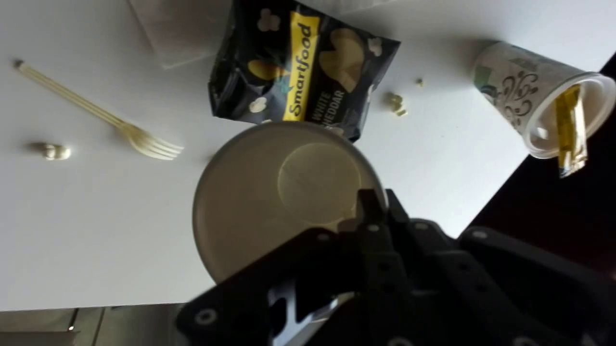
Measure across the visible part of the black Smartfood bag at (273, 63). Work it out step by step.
True span ≈ 15.3 cm
Endpoints: (221, 48), (370, 93)
Apparent span = √((370 - 221)² + (93 - 48)²) = 156 px
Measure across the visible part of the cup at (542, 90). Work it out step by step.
True span ≈ 8.7 cm
Endpoints: (525, 143), (552, 60)
Apparent span = √((552 - 525)² + (143 - 60)²) = 87 px
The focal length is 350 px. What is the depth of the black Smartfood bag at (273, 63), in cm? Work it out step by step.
Depth = focal length · true span / apparent span = 350 · 15.3 / 156 = 34.3 cm
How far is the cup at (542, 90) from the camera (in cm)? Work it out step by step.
Depth = focal length · true span / apparent span = 350 · 8.7 / 87 = 35.0 cm
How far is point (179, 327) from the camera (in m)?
0.080
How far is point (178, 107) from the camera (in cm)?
36.1
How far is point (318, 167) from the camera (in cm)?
19.8
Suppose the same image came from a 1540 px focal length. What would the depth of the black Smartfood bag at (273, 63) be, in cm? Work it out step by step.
Depth = focal length · true span / apparent span = 1540 · 15.3 / 156 = 151.0 cm
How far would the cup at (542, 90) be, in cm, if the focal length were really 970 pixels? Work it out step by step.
Depth = focal length · true span / apparent span = 970 · 8.7 / 87 = 97.0 cm
